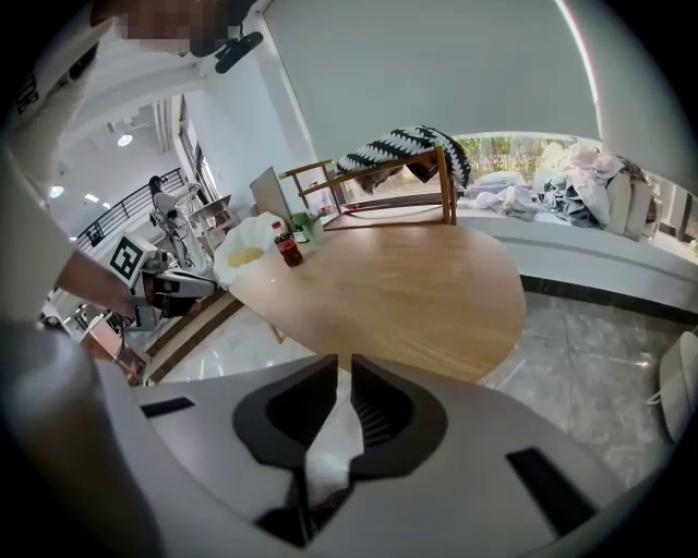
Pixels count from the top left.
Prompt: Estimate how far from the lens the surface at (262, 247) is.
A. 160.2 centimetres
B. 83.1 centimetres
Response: A. 160.2 centimetres

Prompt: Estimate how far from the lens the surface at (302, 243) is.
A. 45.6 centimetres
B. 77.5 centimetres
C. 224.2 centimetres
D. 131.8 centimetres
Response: B. 77.5 centimetres

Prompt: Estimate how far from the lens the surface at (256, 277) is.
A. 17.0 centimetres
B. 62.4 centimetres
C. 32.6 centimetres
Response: B. 62.4 centimetres

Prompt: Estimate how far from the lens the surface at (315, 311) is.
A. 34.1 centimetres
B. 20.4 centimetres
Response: A. 34.1 centimetres

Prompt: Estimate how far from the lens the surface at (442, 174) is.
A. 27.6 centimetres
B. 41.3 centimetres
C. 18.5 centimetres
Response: B. 41.3 centimetres

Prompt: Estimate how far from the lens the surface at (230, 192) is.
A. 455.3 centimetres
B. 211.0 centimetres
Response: B. 211.0 centimetres

